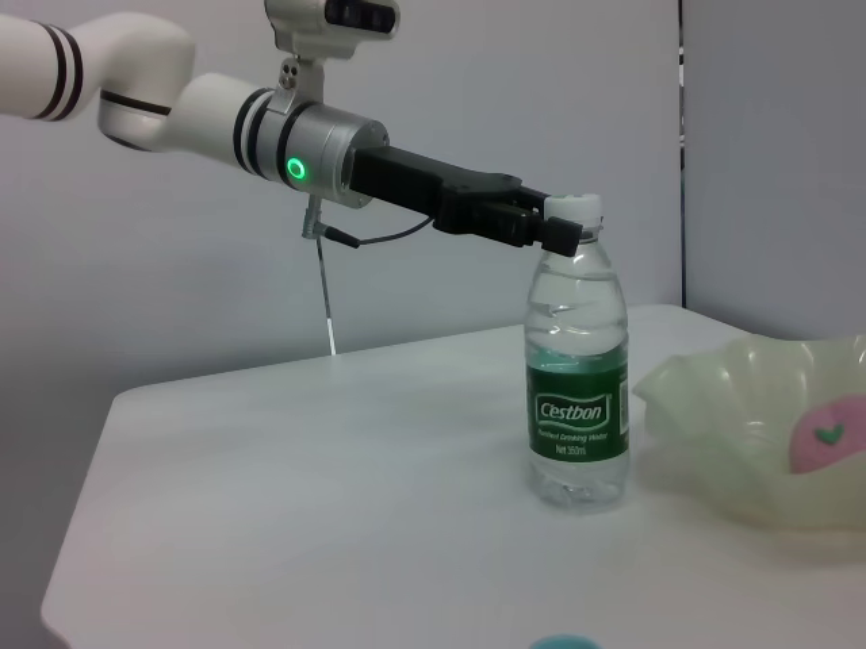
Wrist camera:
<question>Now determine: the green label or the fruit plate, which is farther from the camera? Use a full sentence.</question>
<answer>Checking the green label against the fruit plate, the farther from the camera turns out to be the fruit plate.</answer>
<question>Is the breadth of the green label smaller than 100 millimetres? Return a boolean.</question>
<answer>true</answer>
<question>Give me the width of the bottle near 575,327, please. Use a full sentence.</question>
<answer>The width across the bottle near 575,327 works out to 56 millimetres.</answer>
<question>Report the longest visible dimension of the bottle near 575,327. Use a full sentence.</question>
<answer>At its longest, the bottle near 575,327 measures roughly 179 millimetres.</answer>
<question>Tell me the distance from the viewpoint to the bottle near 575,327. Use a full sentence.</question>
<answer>The bottle near 575,327 lies at roughly 450 millimetres from the camera.</answer>
